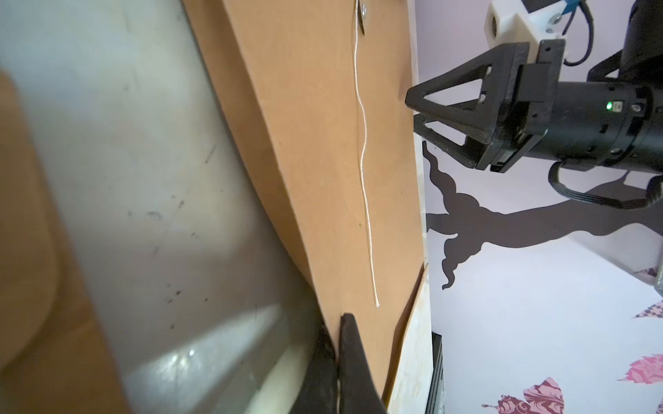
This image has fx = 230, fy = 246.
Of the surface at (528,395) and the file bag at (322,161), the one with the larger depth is the surface at (528,395).
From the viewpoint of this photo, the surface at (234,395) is 3 inches away.
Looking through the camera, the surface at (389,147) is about 7 inches away.
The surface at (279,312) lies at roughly 3 inches from the camera.
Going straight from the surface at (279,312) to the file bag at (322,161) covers 2 inches.
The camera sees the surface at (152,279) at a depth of 2 inches.
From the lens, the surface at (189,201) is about 2 inches away.
